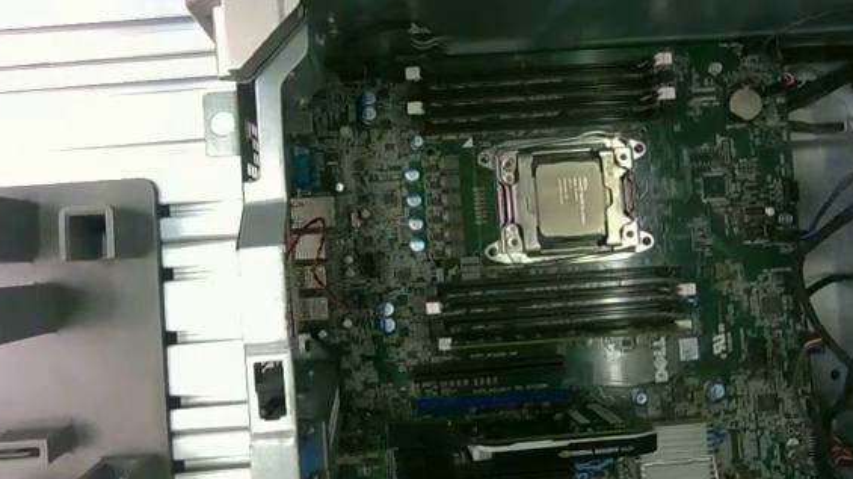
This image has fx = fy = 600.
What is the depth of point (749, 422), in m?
0.358
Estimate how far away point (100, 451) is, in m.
0.361
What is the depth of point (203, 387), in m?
0.371
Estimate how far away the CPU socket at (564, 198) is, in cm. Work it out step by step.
Real span: about 8.2 cm
Edges: (499, 204), (634, 193)
Apparent span = sqrt((634 - 499)^2 + (204 - 193)^2) = 135 px
Distance from the camera = focal length * real span / apparent span = 600 * 8.2 / 135 = 36.4 cm
